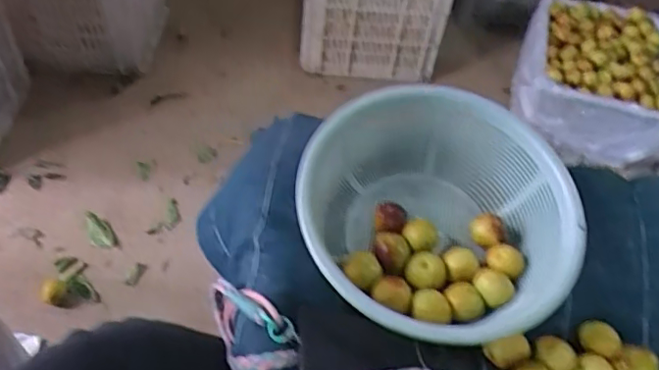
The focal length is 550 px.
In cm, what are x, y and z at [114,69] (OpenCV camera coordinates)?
(-59.9, -32.2, 154.2)

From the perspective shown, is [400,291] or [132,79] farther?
[132,79]

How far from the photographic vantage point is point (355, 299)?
17.63 inches

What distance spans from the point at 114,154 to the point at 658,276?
1137mm

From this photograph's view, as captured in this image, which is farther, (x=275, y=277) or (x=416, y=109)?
(x=416, y=109)

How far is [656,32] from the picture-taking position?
1208mm

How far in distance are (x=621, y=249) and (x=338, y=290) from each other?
0.30 meters

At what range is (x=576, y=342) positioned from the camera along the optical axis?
51.2 centimetres

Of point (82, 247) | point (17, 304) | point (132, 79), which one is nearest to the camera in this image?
point (17, 304)

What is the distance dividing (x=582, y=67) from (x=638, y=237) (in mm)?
642

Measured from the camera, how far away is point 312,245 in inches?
18.04

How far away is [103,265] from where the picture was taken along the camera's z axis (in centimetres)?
101.7

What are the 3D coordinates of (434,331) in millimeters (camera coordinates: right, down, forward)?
(82, 114, 432)

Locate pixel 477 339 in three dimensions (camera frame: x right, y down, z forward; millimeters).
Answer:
(117, 122, 437)

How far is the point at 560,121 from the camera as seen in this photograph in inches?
43.86

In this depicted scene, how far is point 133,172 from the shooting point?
122.0cm

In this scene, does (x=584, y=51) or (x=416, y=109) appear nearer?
(x=416, y=109)

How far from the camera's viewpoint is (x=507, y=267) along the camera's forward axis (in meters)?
0.52

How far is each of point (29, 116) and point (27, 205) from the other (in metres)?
0.35

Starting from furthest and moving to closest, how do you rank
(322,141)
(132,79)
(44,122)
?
(132,79) > (44,122) > (322,141)

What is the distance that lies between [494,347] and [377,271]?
4.76 inches

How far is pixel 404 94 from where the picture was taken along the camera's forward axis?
1.790 ft

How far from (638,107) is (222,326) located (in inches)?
35.04
